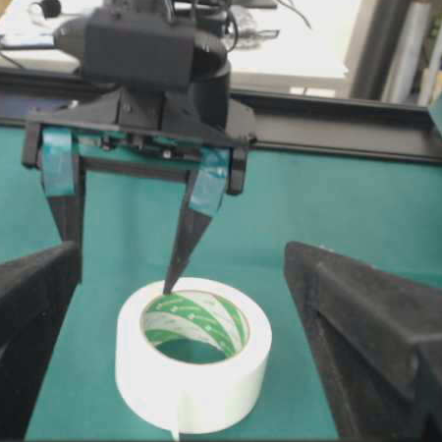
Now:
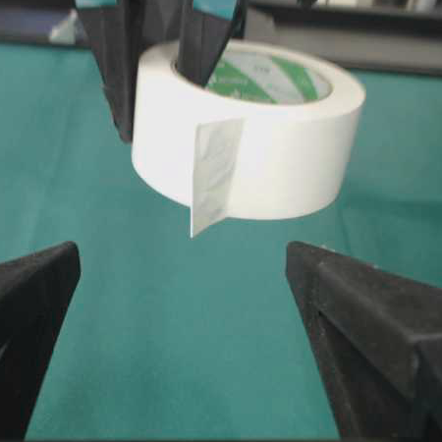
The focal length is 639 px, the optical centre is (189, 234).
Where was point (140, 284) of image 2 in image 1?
hidden
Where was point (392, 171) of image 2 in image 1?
[359, 244]
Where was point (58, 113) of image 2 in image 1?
hidden
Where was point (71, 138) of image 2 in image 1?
hidden
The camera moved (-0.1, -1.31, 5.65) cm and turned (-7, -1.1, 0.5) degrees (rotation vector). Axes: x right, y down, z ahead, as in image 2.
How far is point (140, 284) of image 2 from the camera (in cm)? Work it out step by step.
In image 1: hidden, so can't triangulate
Depth ~ 44.6 cm
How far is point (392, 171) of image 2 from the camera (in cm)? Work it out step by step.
In image 1: (359, 244)
Lens distortion: small
Corrected for the turn = (359, 244) rotated by (7, 1.1, -0.5) degrees = (373, 164)
Parallax in x = 373 - 392 = -19 px
Pixels from centre = 373 - 189 = 184 px
Depth = (focal length * move right - pixels from centre * move ahead) / parallax = (639 * (-0.1) - 184 * 5.65) / (-19) = (-63.9 - 1039.6) / (-19) = -1103.5 / (-19) = 58.1 cm
